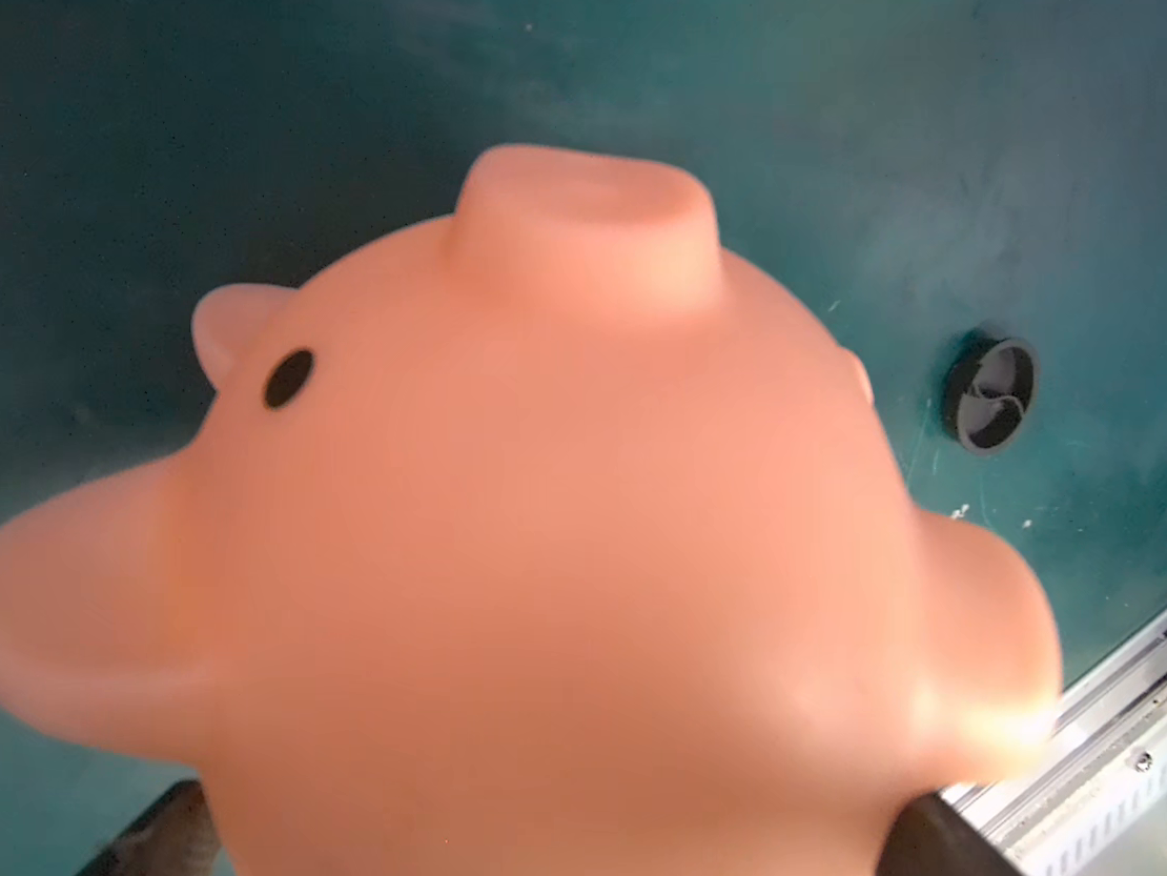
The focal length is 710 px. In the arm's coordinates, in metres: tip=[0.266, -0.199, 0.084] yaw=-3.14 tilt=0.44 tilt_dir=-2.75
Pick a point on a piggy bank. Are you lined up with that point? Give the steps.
Piggy bank: pixel (540, 614)
Spot straight below the gripper: (414, 507)
Gap right in the picture ≈ -0.007 m, after correcting for the viewing angle (in raw pixels, the point is right of the landing spot)
Gap up in the picture ≈ 0.034 m, after correcting for the viewing angle (in raw pixels, the point is below the landing spot)
Picture right, in the arm's axes = (cos(yaw), sin(yaw)) = (cos(-3.14), sin(-3.14)) = (-1.000, -0.002)
Picture up, in the arm's axes = (-sin(yaw), cos(yaw)) = (0.002, -1.000)
Move = gap right × picture right + gap up × picture up = -0.007 × (-1.000, -0.002) + 0.034 × (0.002, -1.000) = (0.007, -0.034) m
Target = tip + move = (0.266, -0.199) + (0.007, -0.034) = (0.273, -0.233) m
Distance to move = √(0.007² + (-0.034)²) = 0.035 m
Lined up (within 0.02 m)? 0.035 ≥ 0.02, so no
